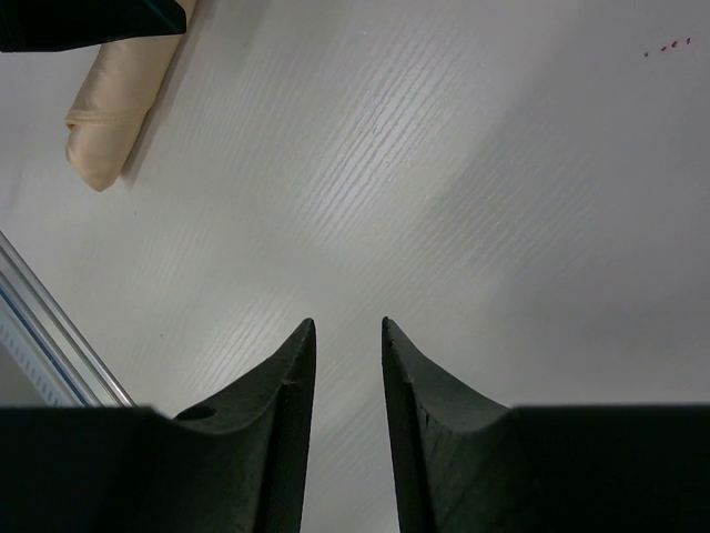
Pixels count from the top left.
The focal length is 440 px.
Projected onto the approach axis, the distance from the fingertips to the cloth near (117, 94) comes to 17.1 centimetres.
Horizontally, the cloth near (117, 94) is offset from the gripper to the left.
